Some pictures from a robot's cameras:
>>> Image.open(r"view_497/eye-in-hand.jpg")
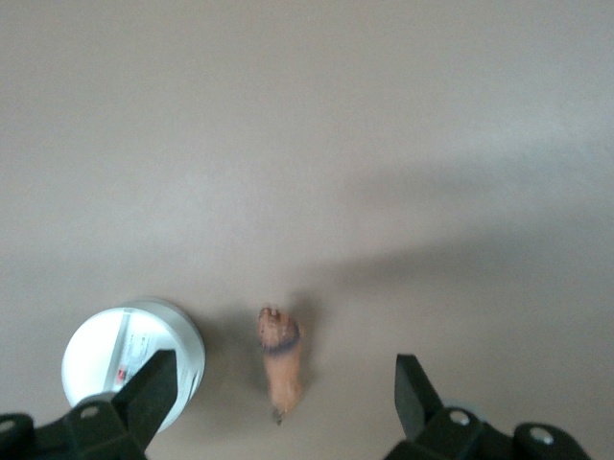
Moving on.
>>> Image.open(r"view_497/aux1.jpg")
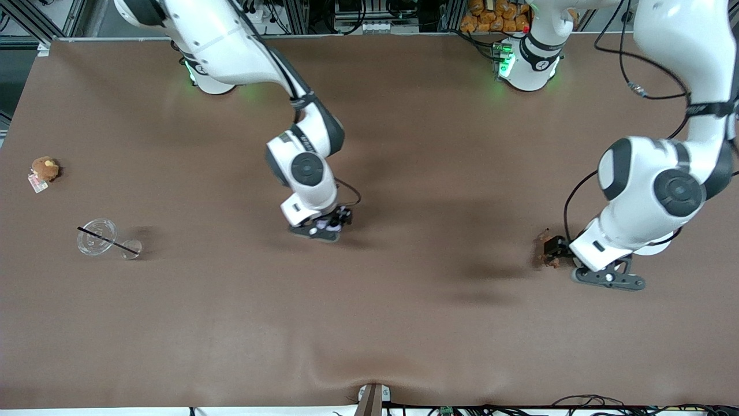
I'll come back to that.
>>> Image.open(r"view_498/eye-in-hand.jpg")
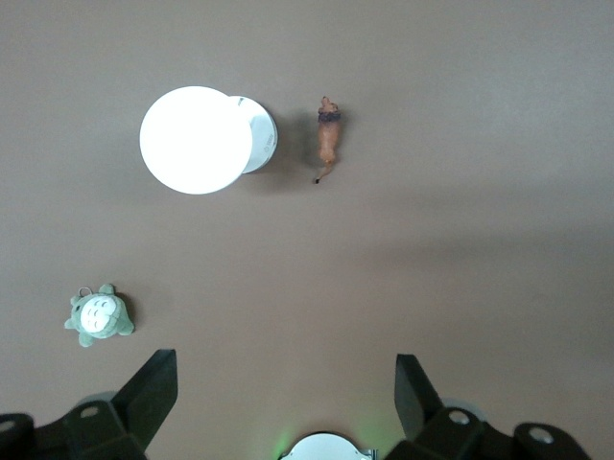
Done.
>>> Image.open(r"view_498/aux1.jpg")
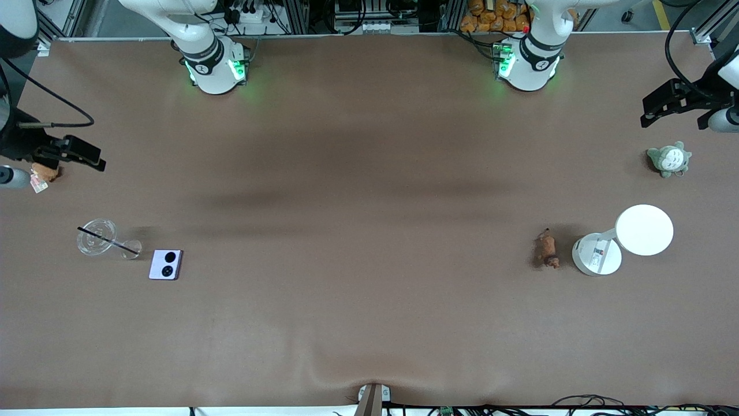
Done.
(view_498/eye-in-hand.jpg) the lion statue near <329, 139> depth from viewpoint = 55 centimetres
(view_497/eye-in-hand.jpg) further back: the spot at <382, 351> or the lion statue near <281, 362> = The spot at <382, 351>
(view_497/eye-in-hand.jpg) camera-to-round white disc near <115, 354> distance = 31 centimetres
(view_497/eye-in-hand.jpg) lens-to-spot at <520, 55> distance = 32 centimetres
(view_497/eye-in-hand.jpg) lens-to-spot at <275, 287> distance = 35 centimetres
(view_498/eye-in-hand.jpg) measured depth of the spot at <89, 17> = 58 centimetres
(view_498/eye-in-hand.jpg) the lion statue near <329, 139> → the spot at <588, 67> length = 41 centimetres
